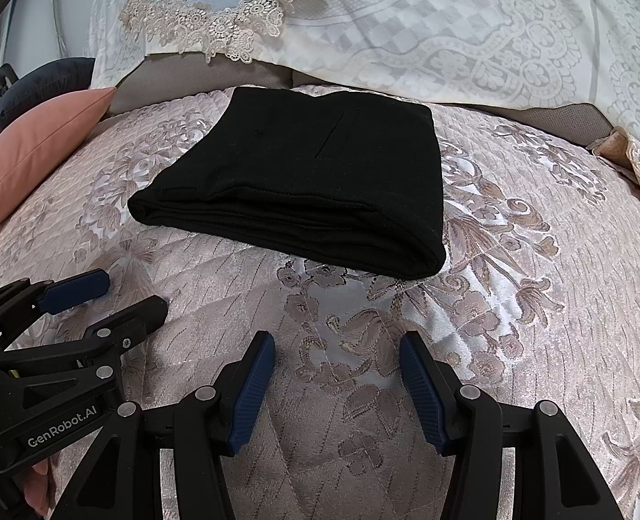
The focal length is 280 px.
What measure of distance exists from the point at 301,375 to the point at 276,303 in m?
0.039

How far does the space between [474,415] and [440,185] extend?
124 millimetres

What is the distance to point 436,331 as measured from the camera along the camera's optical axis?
0.386 ft

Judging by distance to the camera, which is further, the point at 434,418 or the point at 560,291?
the point at 560,291

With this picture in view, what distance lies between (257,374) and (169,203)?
139mm

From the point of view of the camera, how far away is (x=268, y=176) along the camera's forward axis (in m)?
0.151

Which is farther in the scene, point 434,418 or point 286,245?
point 286,245

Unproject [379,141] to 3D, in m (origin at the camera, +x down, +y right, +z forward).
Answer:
(-0.081, 0.039, 0.177)

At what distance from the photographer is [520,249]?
0.138 metres

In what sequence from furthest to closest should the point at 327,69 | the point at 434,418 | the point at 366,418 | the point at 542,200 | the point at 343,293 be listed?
1. the point at 327,69
2. the point at 542,200
3. the point at 343,293
4. the point at 366,418
5. the point at 434,418

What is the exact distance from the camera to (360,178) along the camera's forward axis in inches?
5.63

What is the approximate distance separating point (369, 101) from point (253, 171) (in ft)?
0.464

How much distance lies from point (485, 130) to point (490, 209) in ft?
0.522

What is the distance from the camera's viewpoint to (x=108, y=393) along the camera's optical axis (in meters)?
0.070

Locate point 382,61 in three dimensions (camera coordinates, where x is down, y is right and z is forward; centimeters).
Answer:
(-27.2, 8.0, 30.6)

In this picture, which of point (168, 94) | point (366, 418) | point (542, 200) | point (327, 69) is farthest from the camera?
point (168, 94)

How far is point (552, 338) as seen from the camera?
3.93 inches

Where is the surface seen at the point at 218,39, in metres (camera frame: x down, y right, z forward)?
(-0.370, -0.177, 0.342)

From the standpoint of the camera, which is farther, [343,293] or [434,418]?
[343,293]

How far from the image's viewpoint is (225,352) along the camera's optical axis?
121 mm

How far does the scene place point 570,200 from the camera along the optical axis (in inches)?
6.50

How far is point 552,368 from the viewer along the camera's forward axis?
91 millimetres

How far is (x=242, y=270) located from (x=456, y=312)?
0.368ft
